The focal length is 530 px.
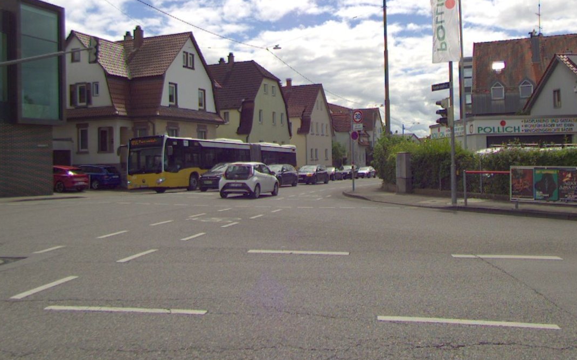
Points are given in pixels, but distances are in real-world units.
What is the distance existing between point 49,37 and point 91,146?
31.6 ft

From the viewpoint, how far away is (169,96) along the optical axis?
39.6m

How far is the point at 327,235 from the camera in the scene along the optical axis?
9.47 metres

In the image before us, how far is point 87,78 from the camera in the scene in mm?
36126

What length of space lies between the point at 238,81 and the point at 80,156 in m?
18.6

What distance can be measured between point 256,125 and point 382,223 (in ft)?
130

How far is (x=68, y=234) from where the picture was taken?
9.41 meters

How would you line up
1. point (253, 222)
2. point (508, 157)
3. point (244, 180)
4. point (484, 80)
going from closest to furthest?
point (253, 222)
point (508, 157)
point (244, 180)
point (484, 80)

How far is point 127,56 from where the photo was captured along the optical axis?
38832 mm

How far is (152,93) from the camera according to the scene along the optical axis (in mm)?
36096

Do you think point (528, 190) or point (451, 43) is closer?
point (528, 190)

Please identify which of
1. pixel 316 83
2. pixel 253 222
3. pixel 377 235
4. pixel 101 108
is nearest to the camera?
pixel 377 235

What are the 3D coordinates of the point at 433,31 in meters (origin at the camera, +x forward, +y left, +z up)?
(26.41, -7.40, 7.26)

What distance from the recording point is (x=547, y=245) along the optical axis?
8374mm

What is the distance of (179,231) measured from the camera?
9713mm

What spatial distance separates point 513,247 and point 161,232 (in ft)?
19.8

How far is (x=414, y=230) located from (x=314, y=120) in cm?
5638

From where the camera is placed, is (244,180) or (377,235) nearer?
(377,235)

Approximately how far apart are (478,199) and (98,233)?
10525 mm

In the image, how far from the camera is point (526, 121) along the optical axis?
25.5 meters

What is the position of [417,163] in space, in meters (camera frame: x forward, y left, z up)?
(20.09, -4.93, 0.59)

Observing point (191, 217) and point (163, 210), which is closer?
point (191, 217)

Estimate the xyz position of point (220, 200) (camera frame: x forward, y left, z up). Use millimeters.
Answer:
(18085, 2295, -647)
